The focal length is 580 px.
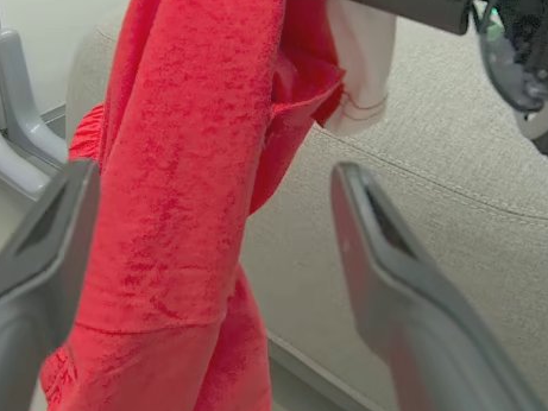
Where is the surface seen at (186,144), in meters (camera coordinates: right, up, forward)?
(-0.029, 0.020, 0.187)

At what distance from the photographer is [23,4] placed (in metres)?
0.82

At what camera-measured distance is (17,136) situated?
0.88 meters

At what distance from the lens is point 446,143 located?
461 millimetres

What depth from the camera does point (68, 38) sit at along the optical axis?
3.003ft

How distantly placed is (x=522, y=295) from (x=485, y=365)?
1.247 feet

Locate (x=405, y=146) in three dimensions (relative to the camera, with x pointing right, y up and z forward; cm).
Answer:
(10.1, 4.6, 46.5)

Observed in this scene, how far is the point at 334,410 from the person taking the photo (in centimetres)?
67.3

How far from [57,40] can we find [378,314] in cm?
92.7

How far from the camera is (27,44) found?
2.814ft

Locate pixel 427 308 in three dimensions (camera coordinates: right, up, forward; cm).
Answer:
(2.3, -1.6, 9.4)

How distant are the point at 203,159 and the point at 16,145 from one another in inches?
32.08

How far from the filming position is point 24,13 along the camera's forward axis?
32.57 inches

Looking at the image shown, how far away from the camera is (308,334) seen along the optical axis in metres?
0.55

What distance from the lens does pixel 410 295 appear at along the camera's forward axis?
9.6 cm
